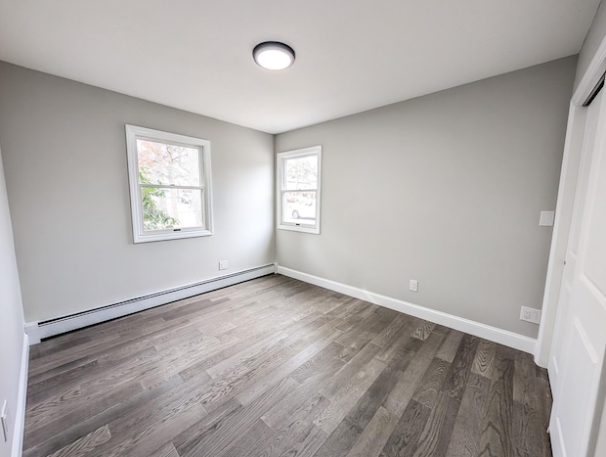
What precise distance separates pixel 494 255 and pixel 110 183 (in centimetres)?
397

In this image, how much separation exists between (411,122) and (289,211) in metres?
2.30

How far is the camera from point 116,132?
2.61 meters

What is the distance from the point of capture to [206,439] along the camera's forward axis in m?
1.39

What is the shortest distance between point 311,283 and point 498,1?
3.49 meters

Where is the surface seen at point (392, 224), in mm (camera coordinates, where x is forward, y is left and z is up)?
(2967, -1082, 46)

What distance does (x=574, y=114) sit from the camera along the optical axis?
5.89ft

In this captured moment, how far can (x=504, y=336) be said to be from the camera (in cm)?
230

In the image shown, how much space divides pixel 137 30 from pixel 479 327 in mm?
3779

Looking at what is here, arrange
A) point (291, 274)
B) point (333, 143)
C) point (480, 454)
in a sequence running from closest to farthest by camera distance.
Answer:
point (480, 454) → point (333, 143) → point (291, 274)

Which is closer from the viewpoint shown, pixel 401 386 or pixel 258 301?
pixel 401 386

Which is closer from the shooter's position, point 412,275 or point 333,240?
point 412,275

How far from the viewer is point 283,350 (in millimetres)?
2204

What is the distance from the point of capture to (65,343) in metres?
2.25

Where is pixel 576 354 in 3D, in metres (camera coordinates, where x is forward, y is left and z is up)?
(1.18, -1.30, -0.60)

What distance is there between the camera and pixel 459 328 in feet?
8.37

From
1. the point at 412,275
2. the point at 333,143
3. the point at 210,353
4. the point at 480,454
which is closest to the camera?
the point at 480,454

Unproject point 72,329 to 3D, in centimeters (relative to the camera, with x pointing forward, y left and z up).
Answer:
(245, 235, -103)

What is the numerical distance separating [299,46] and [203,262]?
286 centimetres

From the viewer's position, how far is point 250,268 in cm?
411

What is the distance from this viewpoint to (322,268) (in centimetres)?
381

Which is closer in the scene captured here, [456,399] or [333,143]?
[456,399]

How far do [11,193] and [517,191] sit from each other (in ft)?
14.6
